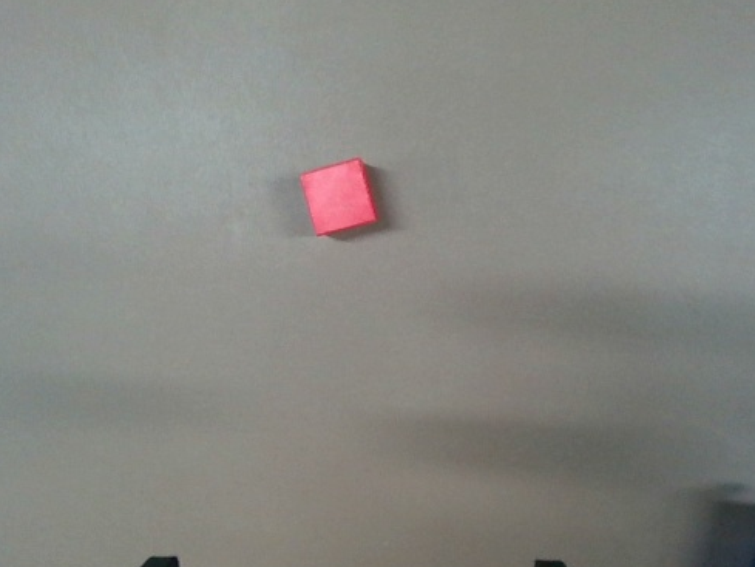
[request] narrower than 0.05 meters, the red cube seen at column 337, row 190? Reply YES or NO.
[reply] YES.
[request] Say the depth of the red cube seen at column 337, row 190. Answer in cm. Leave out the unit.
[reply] 29.8
